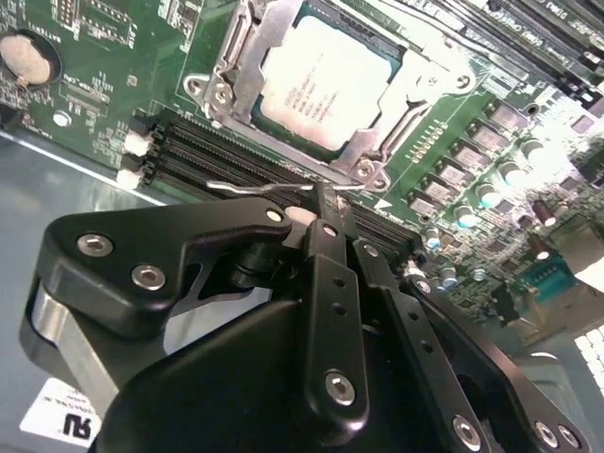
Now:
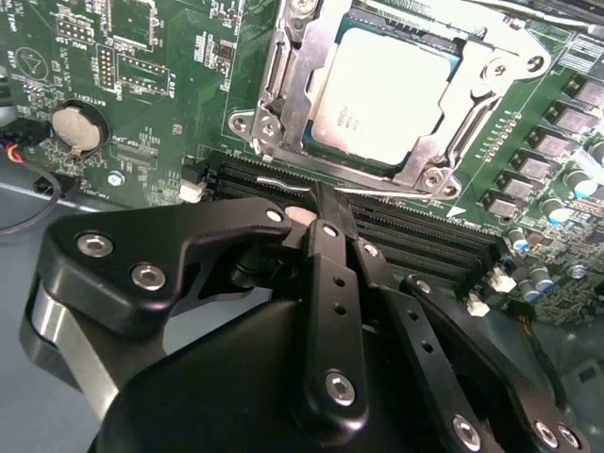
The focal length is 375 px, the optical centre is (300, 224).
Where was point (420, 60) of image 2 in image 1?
[366, 58]
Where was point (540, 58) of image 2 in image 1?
[467, 78]
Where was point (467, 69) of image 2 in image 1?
[405, 75]
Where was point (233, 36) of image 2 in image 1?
[199, 1]
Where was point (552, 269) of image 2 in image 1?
[459, 270]
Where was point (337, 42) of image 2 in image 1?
[294, 26]
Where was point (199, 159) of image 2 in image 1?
[150, 114]
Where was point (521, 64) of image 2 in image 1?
[451, 80]
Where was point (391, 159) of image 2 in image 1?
[330, 145]
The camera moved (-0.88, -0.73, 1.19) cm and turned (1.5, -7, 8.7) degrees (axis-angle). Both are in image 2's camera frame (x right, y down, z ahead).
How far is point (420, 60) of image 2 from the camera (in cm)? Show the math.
Match in image 1: (366, 58)
Lens distortion: small
Corrected for the turn = (366, 58) rotated by (-1.5, 7, -8.7) degrees = (387, 54)
Parallax in x = 387 - 420 = -33 px
Pixels from centre = 387 - 300 = 87 px
Depth = (focal length · move right - pixels from centre · move ahead) / parallax = (375 · (-0.88) - 87 · 1.19) / (-33) = (-330 - 103.53) / (-33) = -433.53 / (-33) = 13.1 cm
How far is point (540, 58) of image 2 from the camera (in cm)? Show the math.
Match in image 1: (467, 78)
Lens distortion: small
Corrected for the turn = (467, 78) rotated by (-1.5, 7, -8.7) degrees = (498, 52)
Parallax in x = 498 - 540 = -42 px
Pixels from centre = 498 - 300 = 198 px
Depth = (focal length · move right - pixels from centre · move ahead) / parallax = (375 · (-0.88) - 198 · 1.19) / (-42) = (-330 - 235.62) / (-42) = -565.62 / (-42) = 13.5 cm
